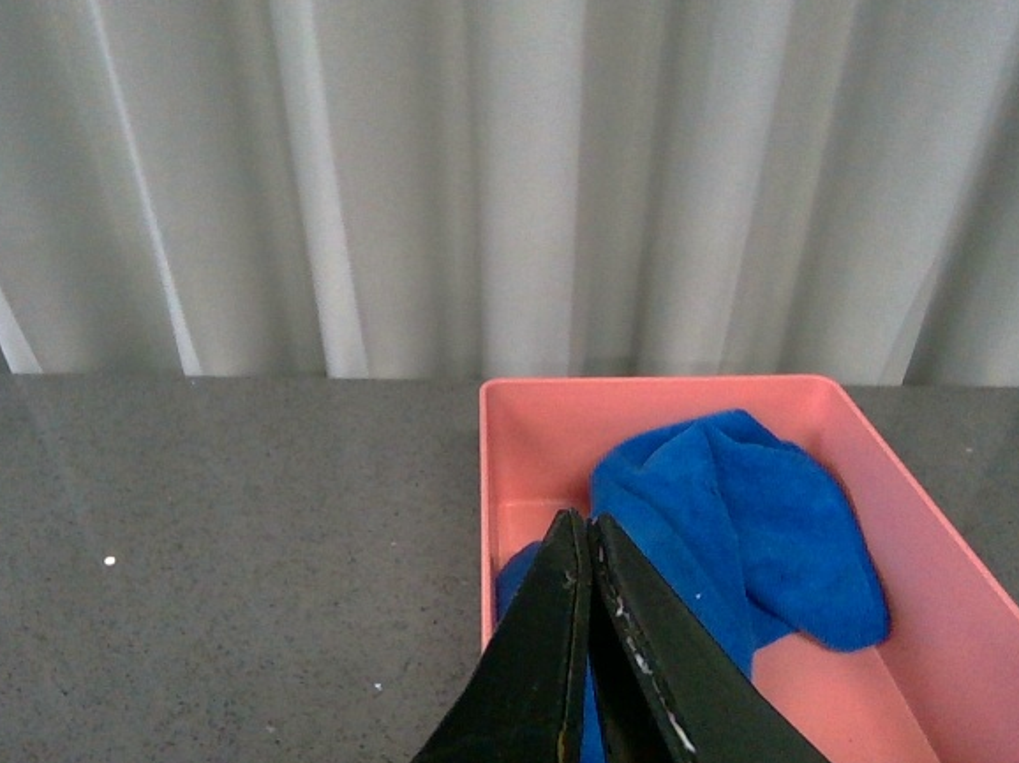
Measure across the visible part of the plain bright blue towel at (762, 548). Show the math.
Actual size ≈ 17.8 cm
Opposite edges: (649, 431), (857, 647)
Size in the image = √((857 − 649)² + (647 − 431)²) = 300 px
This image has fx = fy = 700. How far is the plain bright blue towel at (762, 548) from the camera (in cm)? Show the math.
Depth = focal length × actual size ÷ size in the image = 700 × 17.8 ÷ 300 = 41.5 cm
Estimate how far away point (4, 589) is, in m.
0.447
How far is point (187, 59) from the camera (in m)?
0.527
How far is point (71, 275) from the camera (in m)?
0.637
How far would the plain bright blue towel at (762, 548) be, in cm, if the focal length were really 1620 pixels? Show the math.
Depth = focal length × actual size ÷ size in the image = 1620 × 17.8 ÷ 300 = 96.1 cm
